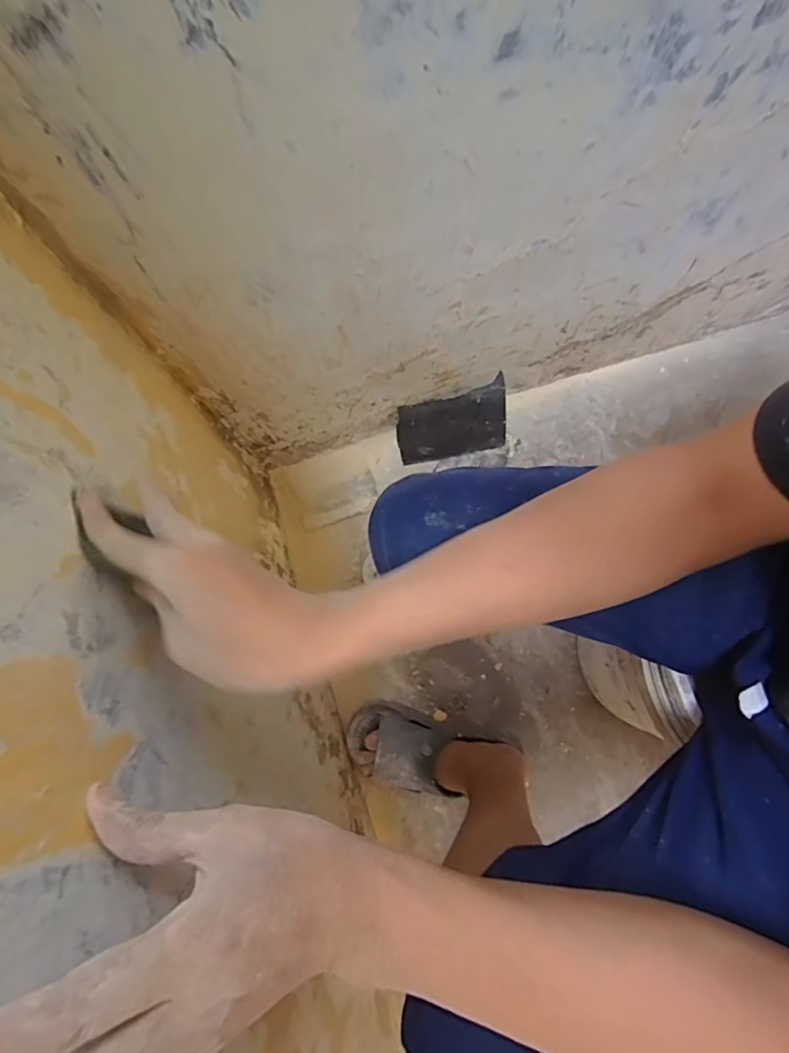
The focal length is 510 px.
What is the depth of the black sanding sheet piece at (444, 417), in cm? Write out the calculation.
Edges: (396, 433), (506, 408)
Actual span ≈ 19.5 cm
Span in pixels = √((506 − 396)² + (433 − 408)²) = 113 px
Depth = focal length × actual span ÷ span in pixels = 510 × 19.5 ÷ 113 = 88.0 cm
